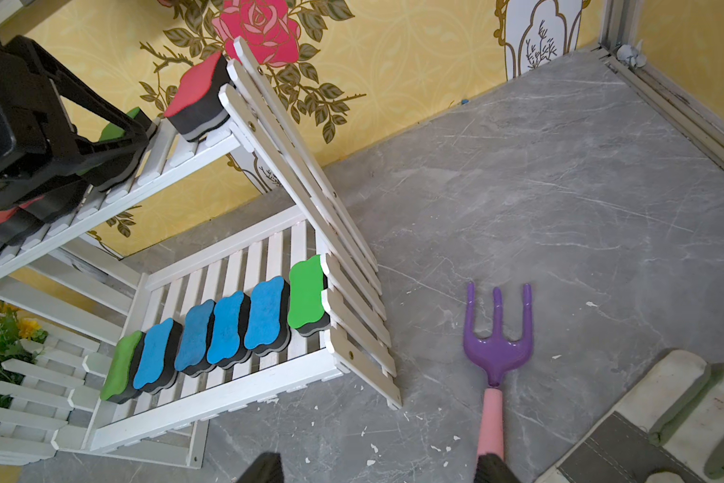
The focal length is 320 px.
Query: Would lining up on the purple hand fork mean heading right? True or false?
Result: True
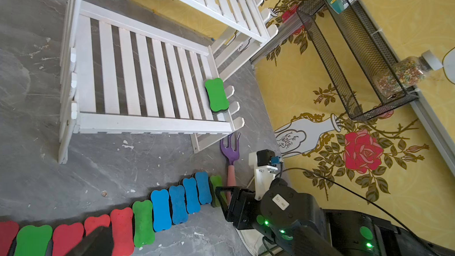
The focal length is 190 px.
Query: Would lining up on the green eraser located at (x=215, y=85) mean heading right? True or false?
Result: True
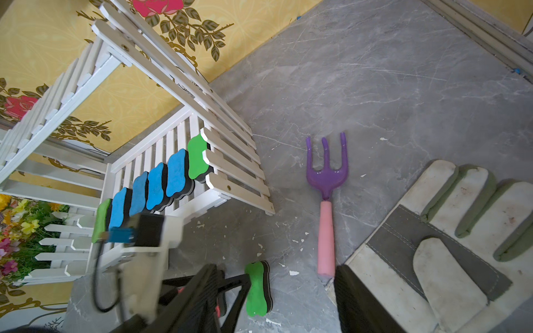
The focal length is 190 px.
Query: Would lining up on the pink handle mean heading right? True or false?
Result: True
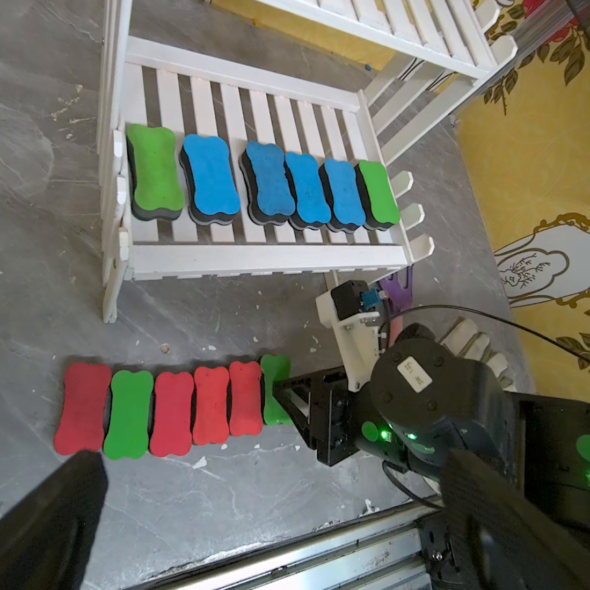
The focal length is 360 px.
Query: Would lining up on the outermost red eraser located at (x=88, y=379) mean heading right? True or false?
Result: False
